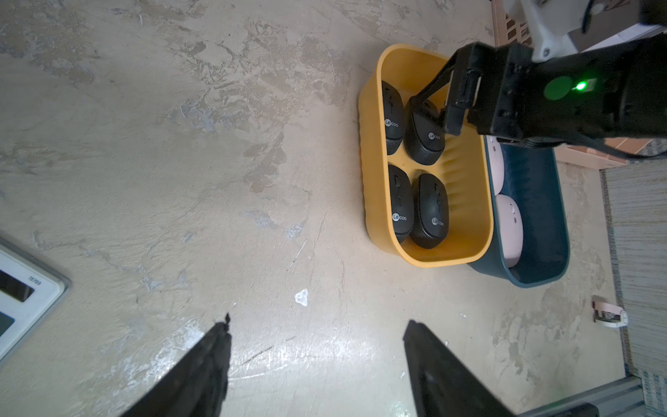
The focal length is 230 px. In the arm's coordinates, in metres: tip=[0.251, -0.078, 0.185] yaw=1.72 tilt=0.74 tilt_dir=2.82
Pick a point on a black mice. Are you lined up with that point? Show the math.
Black mice: at (429, 230)
Spot straight below the gripper: (263, 281)
Gap right in the image: about 0.197 m
Gap up in the image: about 0.052 m
Image right, in the arm's axes = (cos(yaw), sin(yaw)) = (cos(1.72), sin(1.72)) = (-0.149, 0.989)
Image up, in the arm's axes = (-sin(yaw), cos(yaw)) = (-0.989, -0.149)
Move = gap right * image right + gap up * image up = 0.197 * (-0.149, 0.989) + 0.052 * (-0.989, -0.149) = (-0.081, 0.187) m
Target = tip + move = (0.251, -0.078) + (-0.081, 0.187) = (0.170, 0.109) m
Distance to move = sqrt((-0.081)^2 + 0.187^2) = 0.204 m
Lined up (within 0.02 m)? 0.204 >= 0.02, so no
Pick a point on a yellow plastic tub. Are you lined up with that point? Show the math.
Yellow plastic tub: at (408, 65)
Spot straight below the gripper: (263, 281)
Gap right in the image: about 0.171 m
Gap up in the image: about 0.254 m
Image right, in the arm's axes = (cos(yaw), sin(yaw)) = (cos(1.72), sin(1.72)) = (-0.149, 0.989)
Image up, in the arm's axes = (-sin(yaw), cos(yaw)) = (-0.989, -0.149)
Move = gap right * image right + gap up * image up = 0.171 * (-0.149, 0.989) + 0.254 * (-0.989, -0.149) = (-0.277, 0.131) m
Target = tip + move = (0.251, -0.078) + (-0.277, 0.131) = (-0.026, 0.053) m
Distance to move = sqrt((-0.277)^2 + 0.131^2) = 0.306 m
Lined up (within 0.02 m)? 0.306 >= 0.02, so no
